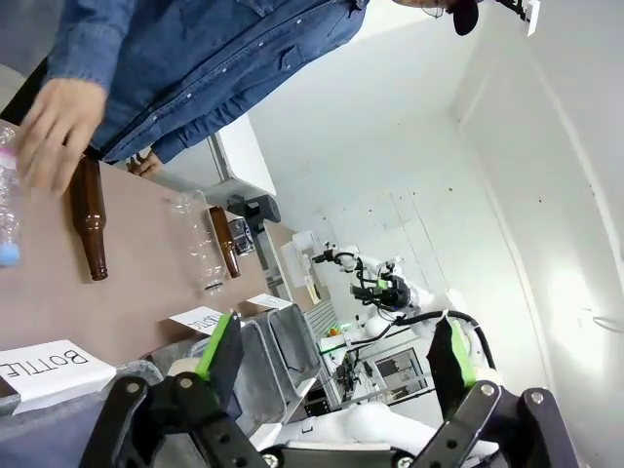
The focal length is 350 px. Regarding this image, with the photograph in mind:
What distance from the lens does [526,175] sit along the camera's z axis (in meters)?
2.597

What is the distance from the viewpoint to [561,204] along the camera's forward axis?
7.385 feet

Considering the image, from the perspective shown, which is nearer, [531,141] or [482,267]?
[531,141]

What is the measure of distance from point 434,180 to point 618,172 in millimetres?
2016

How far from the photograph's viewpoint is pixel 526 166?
2.548 metres

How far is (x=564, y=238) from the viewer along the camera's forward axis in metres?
2.339

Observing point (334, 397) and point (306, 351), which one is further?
point (334, 397)

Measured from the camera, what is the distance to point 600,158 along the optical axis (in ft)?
5.472

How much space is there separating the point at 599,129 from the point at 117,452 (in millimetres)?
2457

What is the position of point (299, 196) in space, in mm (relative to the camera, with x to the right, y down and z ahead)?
(-200, -578, 3615)

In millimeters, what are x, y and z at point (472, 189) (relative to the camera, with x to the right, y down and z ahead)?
(1584, -646, 3368)

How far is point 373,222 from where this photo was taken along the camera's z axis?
3482 mm

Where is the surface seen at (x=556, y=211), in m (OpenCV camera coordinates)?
(1.879, -0.325, 2.342)

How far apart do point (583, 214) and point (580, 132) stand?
61.2 centimetres

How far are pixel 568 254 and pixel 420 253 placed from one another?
57.12 inches

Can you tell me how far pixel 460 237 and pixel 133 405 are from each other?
3581 mm

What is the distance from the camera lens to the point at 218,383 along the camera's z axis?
112mm

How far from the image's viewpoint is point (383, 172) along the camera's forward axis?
3.514 metres

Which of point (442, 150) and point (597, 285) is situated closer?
point (597, 285)

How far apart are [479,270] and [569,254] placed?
41.32 inches

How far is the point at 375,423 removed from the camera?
82.1 centimetres

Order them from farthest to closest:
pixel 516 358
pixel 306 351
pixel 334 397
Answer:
pixel 516 358 > pixel 334 397 > pixel 306 351

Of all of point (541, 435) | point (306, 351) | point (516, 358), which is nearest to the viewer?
point (541, 435)
